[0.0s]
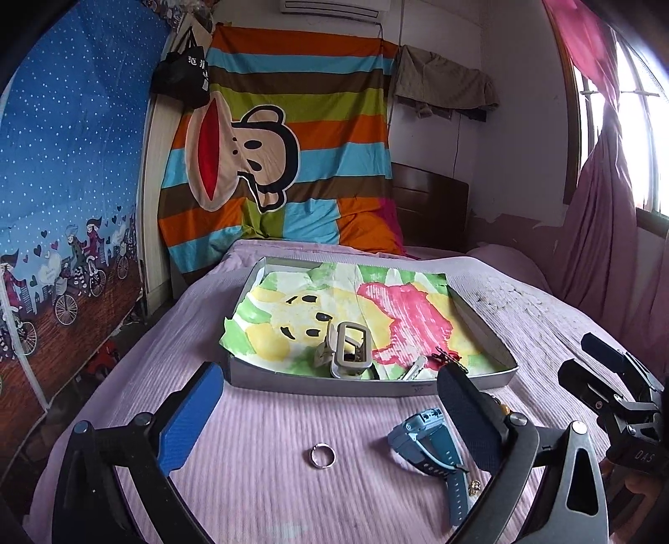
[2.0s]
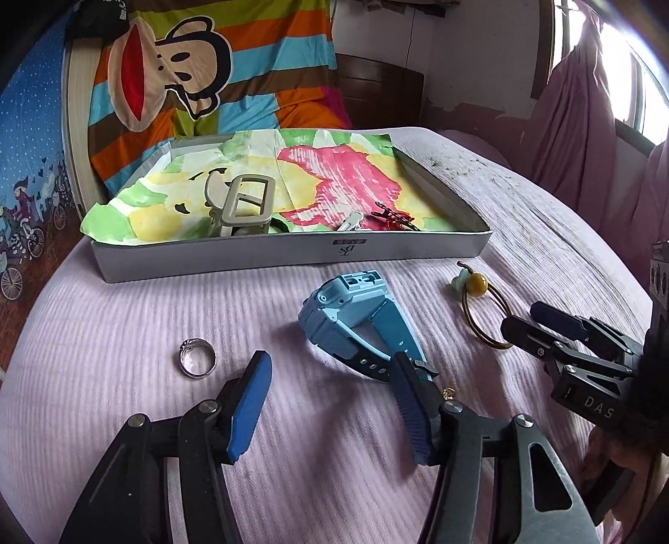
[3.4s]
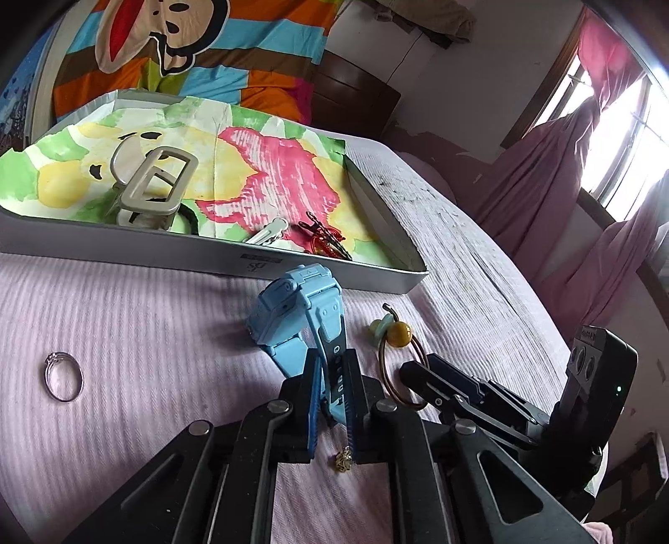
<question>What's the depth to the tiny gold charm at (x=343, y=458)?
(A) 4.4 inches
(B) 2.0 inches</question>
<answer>A</answer>
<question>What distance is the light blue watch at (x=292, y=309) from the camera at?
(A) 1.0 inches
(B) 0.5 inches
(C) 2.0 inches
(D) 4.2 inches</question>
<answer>D</answer>
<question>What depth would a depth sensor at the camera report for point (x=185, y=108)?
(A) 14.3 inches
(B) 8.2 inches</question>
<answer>B</answer>
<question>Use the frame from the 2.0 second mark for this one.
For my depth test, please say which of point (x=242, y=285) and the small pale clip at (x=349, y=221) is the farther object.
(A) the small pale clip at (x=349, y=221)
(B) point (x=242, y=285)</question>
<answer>A</answer>
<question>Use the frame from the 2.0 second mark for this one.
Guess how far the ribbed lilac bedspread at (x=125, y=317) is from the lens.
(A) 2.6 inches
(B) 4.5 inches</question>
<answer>B</answer>
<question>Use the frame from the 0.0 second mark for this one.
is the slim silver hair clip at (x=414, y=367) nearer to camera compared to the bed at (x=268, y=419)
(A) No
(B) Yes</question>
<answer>A</answer>
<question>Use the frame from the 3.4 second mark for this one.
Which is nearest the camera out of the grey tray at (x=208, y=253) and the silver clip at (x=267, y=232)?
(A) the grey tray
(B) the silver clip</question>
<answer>A</answer>
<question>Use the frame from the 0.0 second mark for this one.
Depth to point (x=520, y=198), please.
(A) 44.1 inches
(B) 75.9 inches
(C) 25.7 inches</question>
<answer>A</answer>
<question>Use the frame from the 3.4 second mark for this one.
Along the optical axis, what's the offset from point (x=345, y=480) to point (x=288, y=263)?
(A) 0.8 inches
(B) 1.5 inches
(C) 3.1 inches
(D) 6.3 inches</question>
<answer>B</answer>
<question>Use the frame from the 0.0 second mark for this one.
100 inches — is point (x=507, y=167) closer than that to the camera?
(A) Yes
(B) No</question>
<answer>A</answer>
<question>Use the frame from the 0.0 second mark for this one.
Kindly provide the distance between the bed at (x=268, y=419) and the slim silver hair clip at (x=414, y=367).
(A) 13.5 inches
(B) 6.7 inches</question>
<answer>B</answer>
